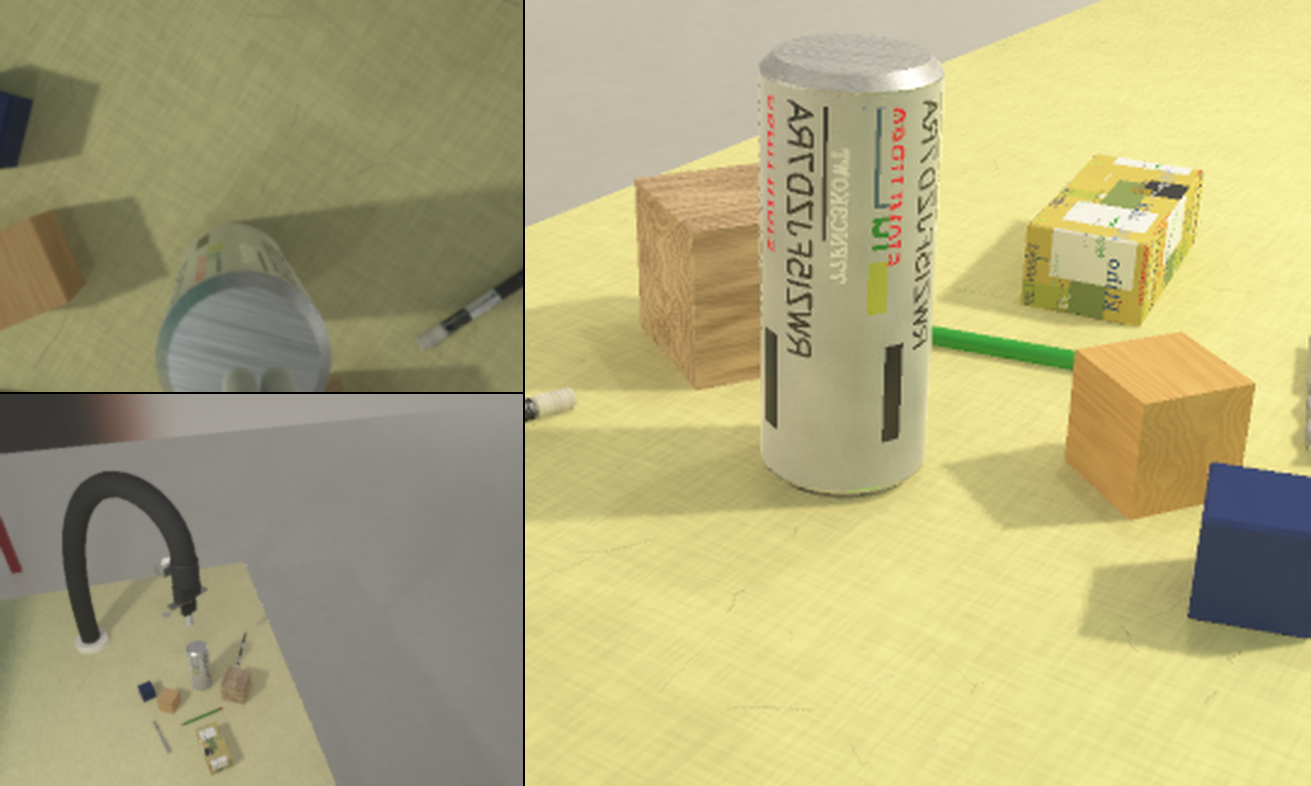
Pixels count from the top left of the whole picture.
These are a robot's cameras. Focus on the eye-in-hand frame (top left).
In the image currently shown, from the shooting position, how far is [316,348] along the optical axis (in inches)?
7.63

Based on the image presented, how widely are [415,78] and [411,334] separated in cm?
12.6

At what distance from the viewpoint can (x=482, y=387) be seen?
1.111 ft

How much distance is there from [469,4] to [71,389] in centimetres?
27.0

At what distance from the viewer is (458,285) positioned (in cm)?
33.4

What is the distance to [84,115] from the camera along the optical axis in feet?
1.04

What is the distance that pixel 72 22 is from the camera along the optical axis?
312mm

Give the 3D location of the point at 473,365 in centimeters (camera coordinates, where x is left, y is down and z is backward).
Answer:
(-10.7, 8.5, -33.7)

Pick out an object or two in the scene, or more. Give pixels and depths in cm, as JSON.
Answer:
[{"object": "pencil", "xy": [513, 284], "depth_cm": 32.8}, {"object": "block", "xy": [17, 272], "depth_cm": 27.9}, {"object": "can", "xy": [237, 325], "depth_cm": 19.2}]

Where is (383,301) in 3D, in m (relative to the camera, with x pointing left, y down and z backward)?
(-0.061, 0.053, -0.332)

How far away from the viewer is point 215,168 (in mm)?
322

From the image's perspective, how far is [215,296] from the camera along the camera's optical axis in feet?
0.63

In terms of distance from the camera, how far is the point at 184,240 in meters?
0.32
